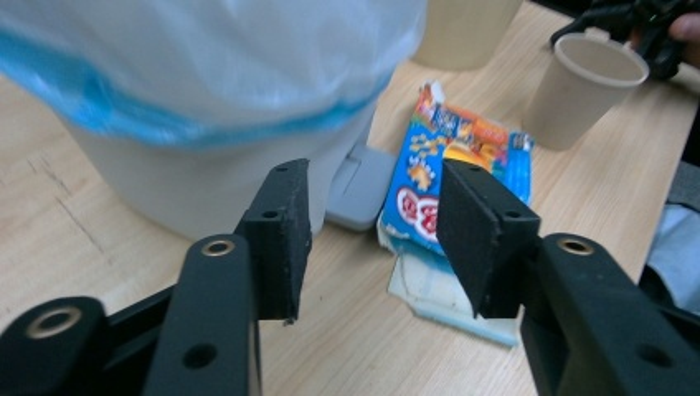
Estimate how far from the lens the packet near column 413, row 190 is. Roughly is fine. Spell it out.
Two hundred fifty-seven millimetres.
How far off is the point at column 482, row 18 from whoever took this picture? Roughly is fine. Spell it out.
Three hundred sixty millimetres.
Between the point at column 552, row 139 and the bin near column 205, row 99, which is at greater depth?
The point at column 552, row 139.
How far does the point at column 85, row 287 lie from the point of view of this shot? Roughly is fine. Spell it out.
Two hundred nineteen millimetres.
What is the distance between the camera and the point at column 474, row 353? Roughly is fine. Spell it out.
Two hundred nineteen millimetres.
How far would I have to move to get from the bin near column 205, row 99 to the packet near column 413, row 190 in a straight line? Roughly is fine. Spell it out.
One hundred seventy-five millimetres.
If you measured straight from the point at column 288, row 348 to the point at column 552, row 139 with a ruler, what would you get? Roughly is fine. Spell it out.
Two hundred ninety-eight millimetres.
